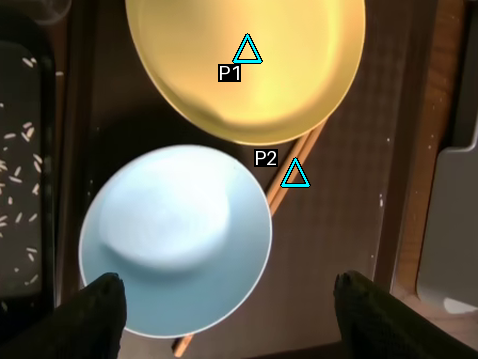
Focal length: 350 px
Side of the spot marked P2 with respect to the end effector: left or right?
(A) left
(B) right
B
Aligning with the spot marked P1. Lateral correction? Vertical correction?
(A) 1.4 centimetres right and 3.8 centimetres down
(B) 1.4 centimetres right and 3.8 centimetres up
B
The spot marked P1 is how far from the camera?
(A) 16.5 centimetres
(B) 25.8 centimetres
B
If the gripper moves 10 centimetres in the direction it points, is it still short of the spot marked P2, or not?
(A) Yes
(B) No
A
